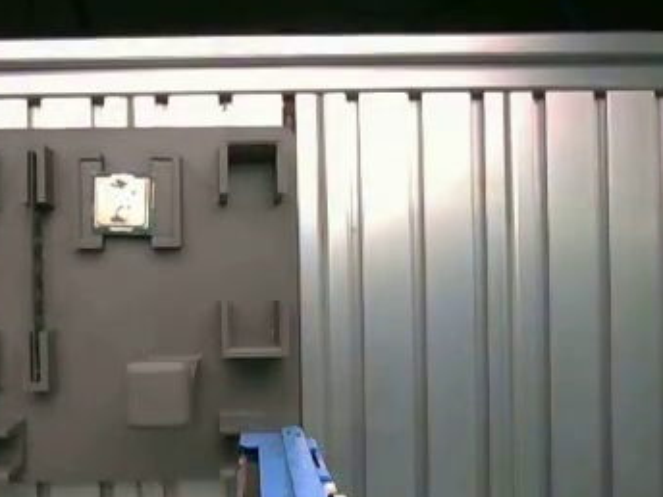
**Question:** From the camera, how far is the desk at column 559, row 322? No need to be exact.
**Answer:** ~20 inches.

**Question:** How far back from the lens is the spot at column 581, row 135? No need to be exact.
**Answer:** ~20 inches.

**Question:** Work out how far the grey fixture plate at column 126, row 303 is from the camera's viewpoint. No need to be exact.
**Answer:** ~18 inches.

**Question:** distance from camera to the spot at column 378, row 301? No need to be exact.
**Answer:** ~19 inches.

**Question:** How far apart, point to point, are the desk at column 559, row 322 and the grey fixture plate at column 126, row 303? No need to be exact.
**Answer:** ~11 inches.

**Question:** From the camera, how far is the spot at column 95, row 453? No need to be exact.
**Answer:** ~18 inches.

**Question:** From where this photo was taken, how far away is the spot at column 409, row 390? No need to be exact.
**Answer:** ~19 inches.

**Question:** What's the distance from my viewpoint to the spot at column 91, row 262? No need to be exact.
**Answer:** ~18 inches.

